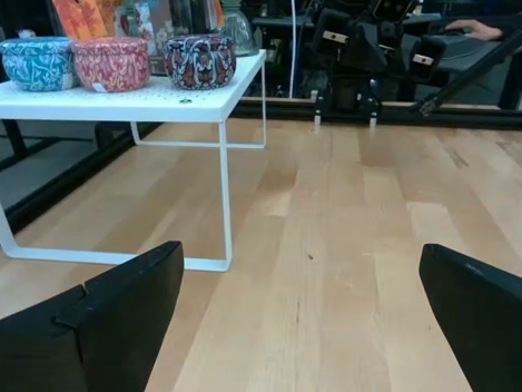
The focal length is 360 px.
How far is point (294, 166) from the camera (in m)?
0.55
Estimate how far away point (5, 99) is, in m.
0.29
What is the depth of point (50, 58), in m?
0.30
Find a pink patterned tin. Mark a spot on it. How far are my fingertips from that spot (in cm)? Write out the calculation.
Where the fingertips would meet: pixel (300, 258), depth ≈ 11.0 cm
Pink patterned tin: pixel (111, 57), depth ≈ 29.1 cm
Forward = object depth - fingertip depth = 29.1 - 11.0 = 18.1 cm
Right of the fingertips ≈ -13.6 cm
Down from the fingertips ≈ -13.1 cm
Total distance = √(forward² + right² + down²) = √(18.1² + (-13.6)² + (-13.1)²) = 26.2 cm
